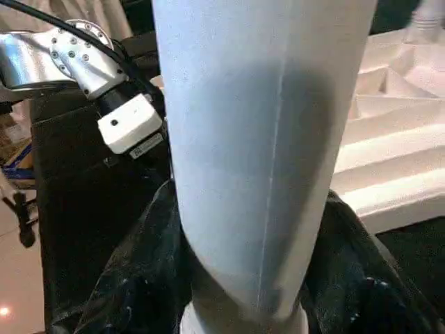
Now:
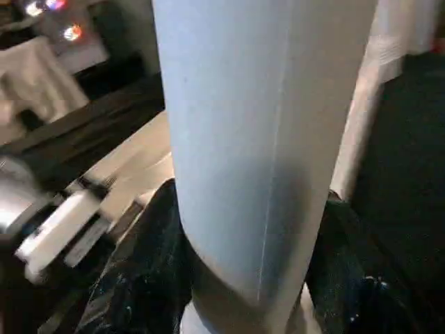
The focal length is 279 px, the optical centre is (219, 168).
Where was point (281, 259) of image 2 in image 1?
on the gripper
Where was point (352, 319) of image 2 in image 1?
on the gripper
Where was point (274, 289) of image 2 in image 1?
on the gripper
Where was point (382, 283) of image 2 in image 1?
on the gripper
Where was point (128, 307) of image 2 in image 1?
on the gripper
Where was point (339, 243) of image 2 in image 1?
on the gripper
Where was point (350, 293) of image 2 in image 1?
on the gripper
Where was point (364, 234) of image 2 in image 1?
on the gripper
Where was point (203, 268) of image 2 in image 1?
on the gripper
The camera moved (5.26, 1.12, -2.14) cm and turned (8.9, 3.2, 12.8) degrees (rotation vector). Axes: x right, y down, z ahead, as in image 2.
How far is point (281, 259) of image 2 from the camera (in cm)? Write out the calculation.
Same point in image 1: it moves with the camera, so can't triangulate
Depth by eye: about 6.5 cm
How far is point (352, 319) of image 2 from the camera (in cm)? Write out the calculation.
Same point in image 1: it moves with the camera, so can't triangulate
Depth by eye: about 6.0 cm
